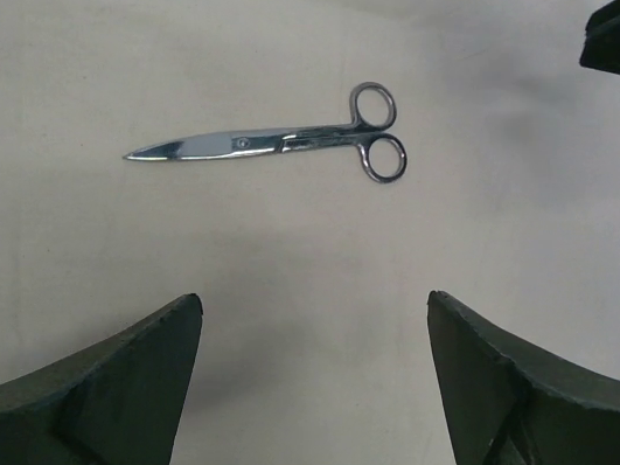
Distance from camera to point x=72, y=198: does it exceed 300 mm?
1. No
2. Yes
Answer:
1
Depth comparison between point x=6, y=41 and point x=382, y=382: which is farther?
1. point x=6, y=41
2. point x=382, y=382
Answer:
2
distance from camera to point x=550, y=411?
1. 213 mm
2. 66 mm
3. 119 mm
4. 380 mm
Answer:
2
